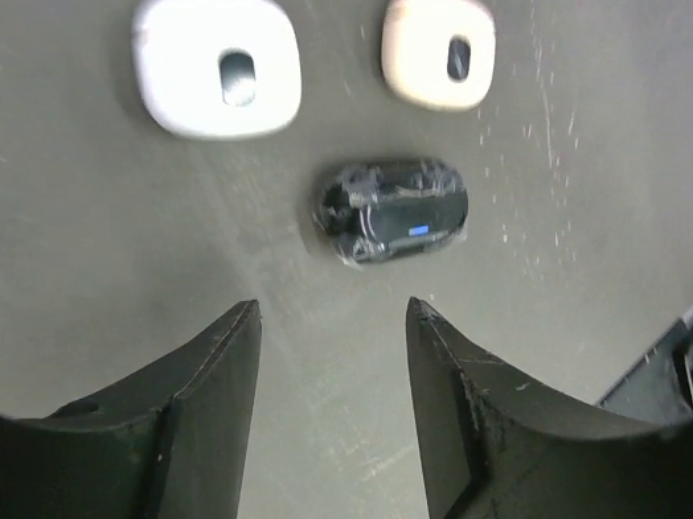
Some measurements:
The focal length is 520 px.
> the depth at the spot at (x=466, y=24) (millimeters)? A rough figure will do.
207 millimeters
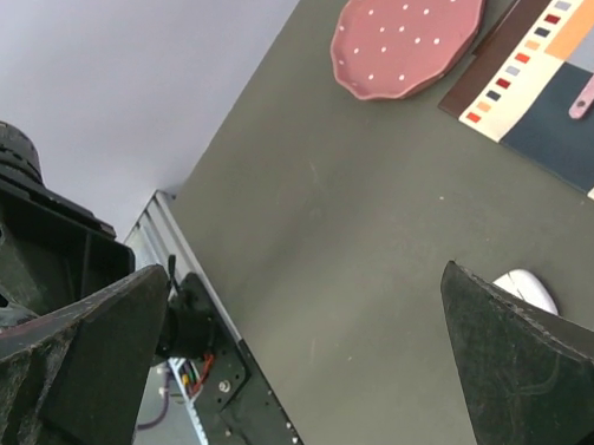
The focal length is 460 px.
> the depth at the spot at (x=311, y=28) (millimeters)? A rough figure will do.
654 millimeters
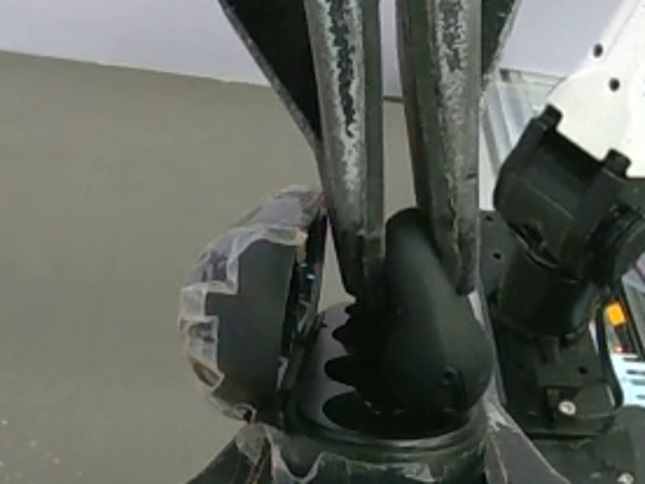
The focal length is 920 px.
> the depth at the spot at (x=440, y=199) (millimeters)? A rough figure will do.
103 millimeters
